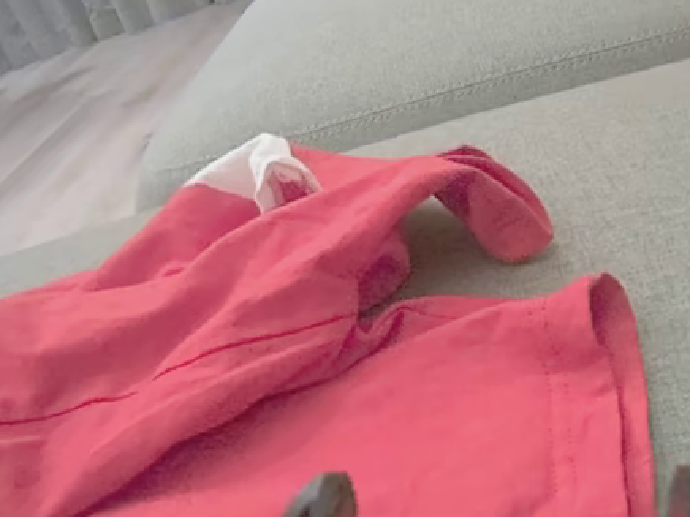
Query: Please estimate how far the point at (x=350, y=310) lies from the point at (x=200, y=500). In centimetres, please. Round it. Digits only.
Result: 7
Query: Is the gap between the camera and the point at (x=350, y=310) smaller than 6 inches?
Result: no
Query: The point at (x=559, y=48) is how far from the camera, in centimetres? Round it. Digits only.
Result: 62
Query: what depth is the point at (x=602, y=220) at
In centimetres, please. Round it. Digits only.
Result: 28
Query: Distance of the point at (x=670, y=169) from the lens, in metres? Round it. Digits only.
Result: 0.29
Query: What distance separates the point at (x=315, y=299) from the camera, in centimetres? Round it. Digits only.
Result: 24
